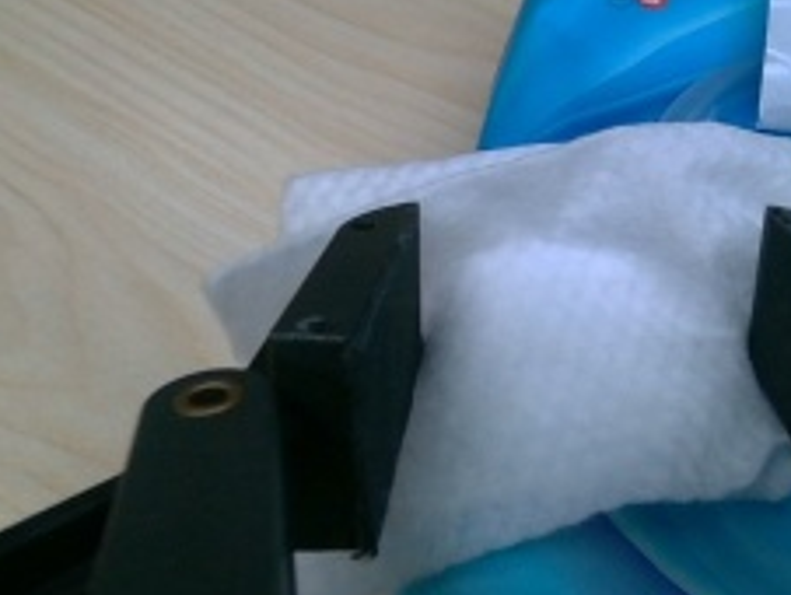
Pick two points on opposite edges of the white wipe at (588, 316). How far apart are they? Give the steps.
Physical span ≈ 4.7 cm
Opposite edges: (544, 144), (636, 503)
Span in pixels = sqrt((636 - 544)^2 + (503 - 144)^2) = 371 px
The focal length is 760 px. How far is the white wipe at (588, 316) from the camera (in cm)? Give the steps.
Depth = focal length * physical span / span in pixels = 760 * 4.7 / 371 = 9.6 cm
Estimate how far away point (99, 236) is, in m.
0.17
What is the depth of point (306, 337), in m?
0.07
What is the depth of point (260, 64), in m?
0.21
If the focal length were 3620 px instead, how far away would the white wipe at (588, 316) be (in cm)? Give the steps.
Depth = focal length * physical span / span in pixels = 3620 * 4.7 / 371 = 45.9 cm
